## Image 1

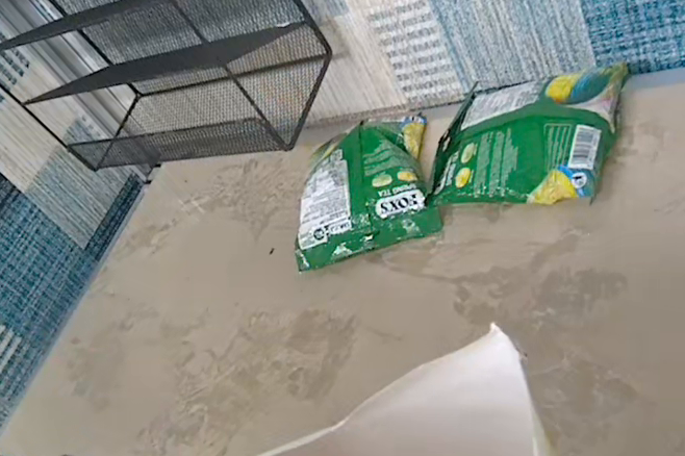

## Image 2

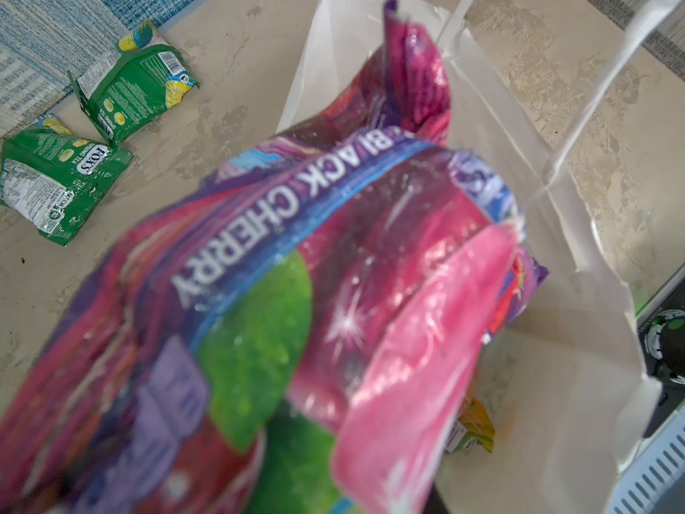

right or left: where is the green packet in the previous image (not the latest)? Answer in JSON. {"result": "right"}
